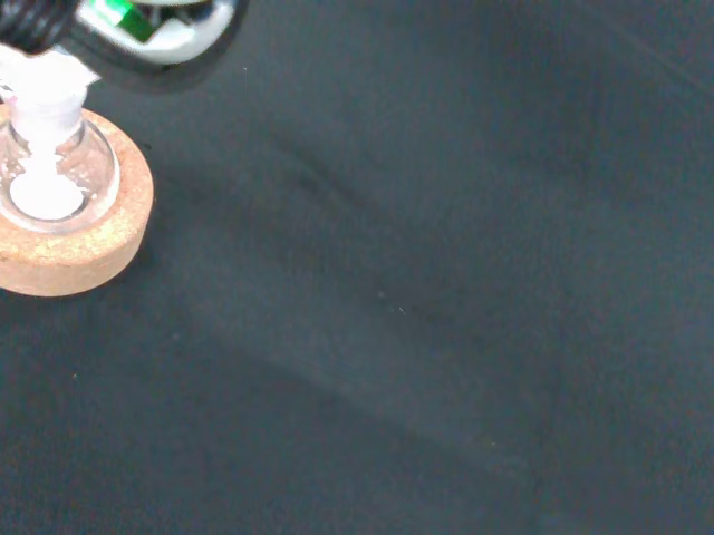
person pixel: Person not visible.
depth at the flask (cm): 25.4
